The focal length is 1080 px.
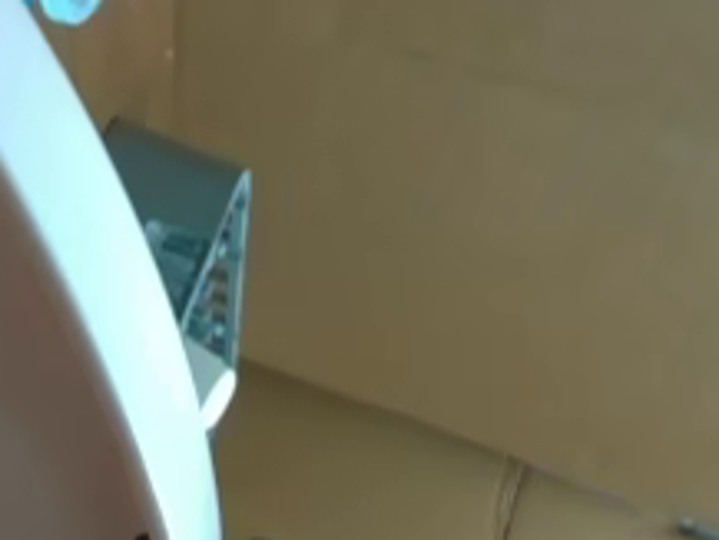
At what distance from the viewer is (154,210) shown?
71.8 centimetres

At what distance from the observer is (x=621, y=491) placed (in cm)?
133.6

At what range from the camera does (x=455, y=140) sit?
2.839 feet

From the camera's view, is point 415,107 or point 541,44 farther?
point 415,107

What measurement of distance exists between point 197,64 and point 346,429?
62.4cm

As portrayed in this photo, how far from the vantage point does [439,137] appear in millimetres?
867

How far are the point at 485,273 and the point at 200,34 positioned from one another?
351 millimetres

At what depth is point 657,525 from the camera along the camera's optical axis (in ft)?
4.58

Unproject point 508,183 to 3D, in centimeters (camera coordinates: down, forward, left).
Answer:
(-7.1, 89.1, -11.7)

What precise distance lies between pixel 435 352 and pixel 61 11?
3.051 ft

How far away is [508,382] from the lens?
46.70 inches

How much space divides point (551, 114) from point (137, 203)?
12.17 inches

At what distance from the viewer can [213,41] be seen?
2.785ft

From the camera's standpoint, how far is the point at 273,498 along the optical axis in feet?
4.35

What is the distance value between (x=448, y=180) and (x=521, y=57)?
0.17 m

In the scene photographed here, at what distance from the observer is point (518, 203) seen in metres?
0.91

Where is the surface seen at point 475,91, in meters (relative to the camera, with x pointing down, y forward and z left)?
(-0.133, 0.808, -0.083)

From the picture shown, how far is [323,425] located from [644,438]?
38.2 cm

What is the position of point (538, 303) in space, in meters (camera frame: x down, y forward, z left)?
(0.028, 1.030, -0.160)
